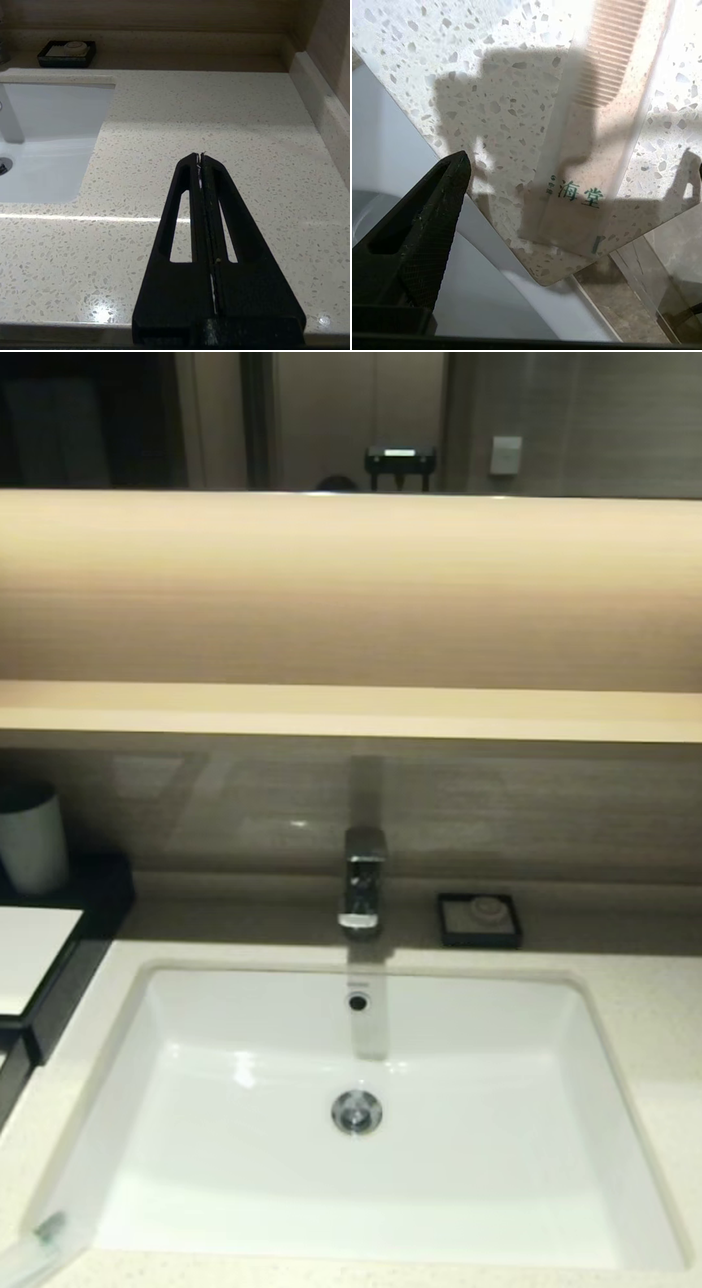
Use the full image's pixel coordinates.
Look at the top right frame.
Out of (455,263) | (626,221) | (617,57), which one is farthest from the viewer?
(455,263)

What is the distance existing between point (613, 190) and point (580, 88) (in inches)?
1.85

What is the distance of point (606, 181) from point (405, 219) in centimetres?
8.4

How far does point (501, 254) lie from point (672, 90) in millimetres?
340

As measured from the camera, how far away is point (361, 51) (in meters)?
0.138

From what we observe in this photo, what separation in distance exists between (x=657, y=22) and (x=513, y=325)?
3.378ft

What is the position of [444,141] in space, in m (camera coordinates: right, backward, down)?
(-0.036, -0.146, -0.015)

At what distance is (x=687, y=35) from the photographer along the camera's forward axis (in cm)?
11.6

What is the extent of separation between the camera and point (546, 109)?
0.436 feet

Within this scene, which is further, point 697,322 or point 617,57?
point 697,322

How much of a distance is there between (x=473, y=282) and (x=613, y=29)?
90.6 centimetres

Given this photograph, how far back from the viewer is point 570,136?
13.4 cm

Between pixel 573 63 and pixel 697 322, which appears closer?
pixel 573 63

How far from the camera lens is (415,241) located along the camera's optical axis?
82 mm

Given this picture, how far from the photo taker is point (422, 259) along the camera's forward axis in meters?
0.085

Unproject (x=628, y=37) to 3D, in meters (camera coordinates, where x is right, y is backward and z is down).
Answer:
(0.040, -0.119, -0.053)

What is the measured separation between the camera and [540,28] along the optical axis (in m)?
0.124

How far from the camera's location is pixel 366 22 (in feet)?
0.438

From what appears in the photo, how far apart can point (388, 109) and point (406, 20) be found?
272 mm

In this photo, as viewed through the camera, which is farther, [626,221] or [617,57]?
[626,221]

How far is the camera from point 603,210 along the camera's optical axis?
142 millimetres

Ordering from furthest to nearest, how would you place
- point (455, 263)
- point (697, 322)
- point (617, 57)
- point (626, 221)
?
point (697, 322), point (455, 263), point (626, 221), point (617, 57)

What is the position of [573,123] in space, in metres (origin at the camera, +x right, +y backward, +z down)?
(0.020, -0.132, -0.022)
